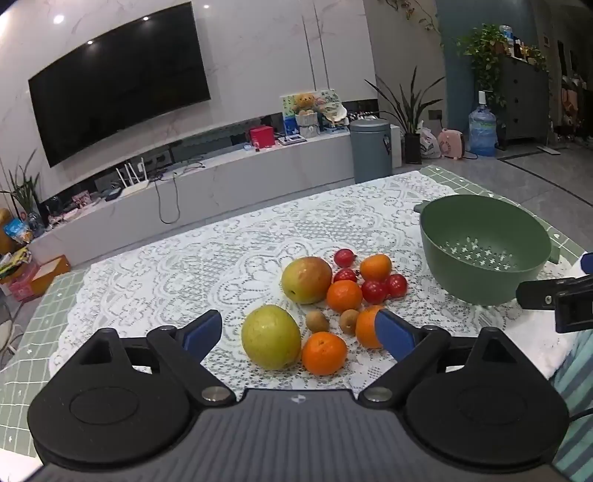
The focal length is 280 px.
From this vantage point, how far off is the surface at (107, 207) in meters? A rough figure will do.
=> 1.4 metres.
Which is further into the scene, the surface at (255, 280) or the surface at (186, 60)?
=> The surface at (186, 60).
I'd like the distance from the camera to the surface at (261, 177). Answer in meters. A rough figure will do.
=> 1.6 metres.
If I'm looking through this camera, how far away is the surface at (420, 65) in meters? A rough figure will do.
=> 1.8 metres.
